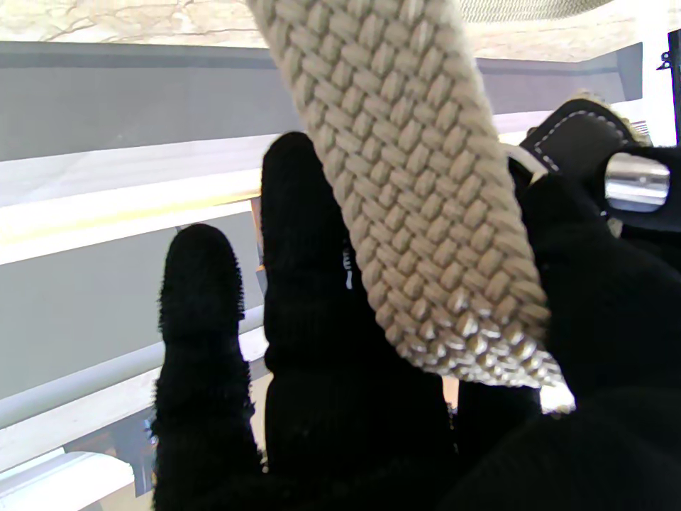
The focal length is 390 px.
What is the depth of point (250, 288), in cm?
35.4
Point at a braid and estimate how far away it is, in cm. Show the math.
Position in the image: (425, 198)
Edge pixels: (342, 211), (506, 158)
Size in pixels = sqrt((506 - 342)^2 + (211 - 158)^2) = 172 px
True size: about 3.3 cm
Depth = focal length * true size / size in pixels = 390 * 3.3 / 172 = 7.5 cm
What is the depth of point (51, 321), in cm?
27.1
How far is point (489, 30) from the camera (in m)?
0.479
